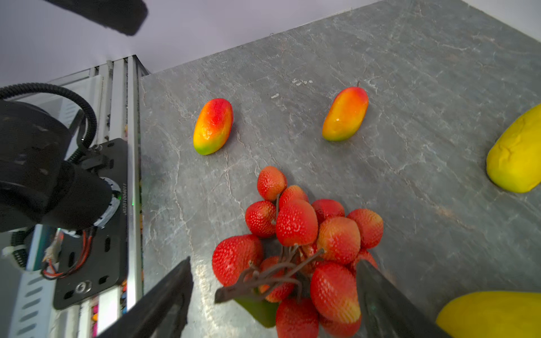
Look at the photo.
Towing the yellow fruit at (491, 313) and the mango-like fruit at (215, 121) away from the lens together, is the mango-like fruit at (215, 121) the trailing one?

no

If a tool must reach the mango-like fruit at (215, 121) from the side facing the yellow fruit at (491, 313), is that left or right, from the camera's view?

right

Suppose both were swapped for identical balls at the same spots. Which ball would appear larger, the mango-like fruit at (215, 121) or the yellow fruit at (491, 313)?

the yellow fruit

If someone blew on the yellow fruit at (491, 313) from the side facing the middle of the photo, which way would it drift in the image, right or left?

right

